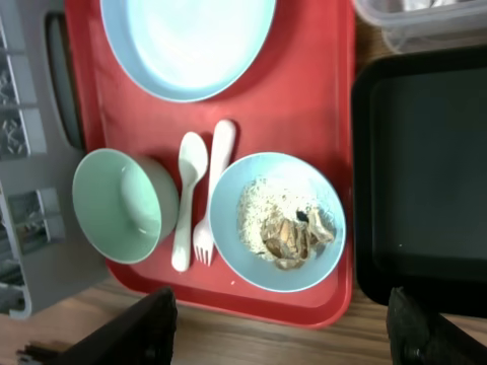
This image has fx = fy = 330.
Operator: Which way is the black tray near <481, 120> from the hand, and how far along each of the hand's axes?
Robot: 14.6 centimetres right; 1.3 centimetres up; 16.7 centimetres forward
Operator: How much reach is still needed along the approach axis to get level with the white fork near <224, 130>?
Robot: 23.2 centimetres
Operator: So how far away from us is the pale blue plate near <267, 165> in this picture?
Robot: 27.7 centimetres
